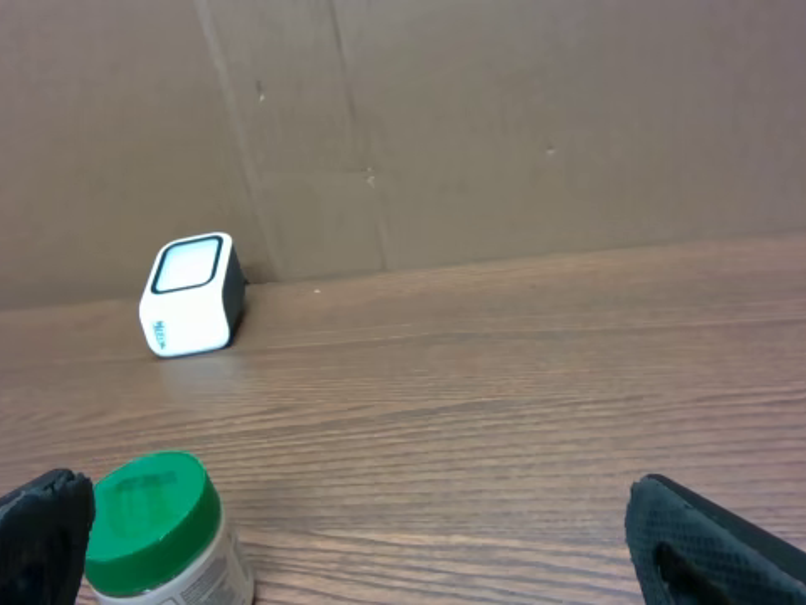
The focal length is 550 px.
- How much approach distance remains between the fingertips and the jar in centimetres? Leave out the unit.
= 9.6
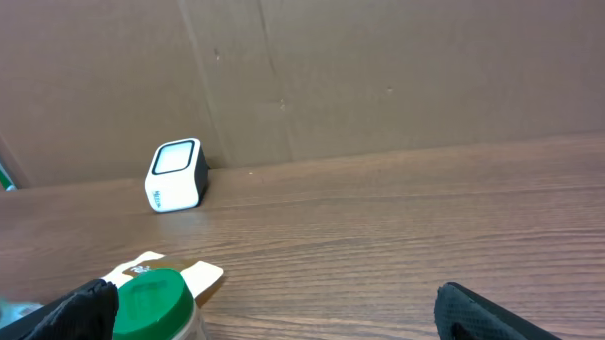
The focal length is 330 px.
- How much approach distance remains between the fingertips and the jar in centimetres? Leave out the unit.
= 9.6
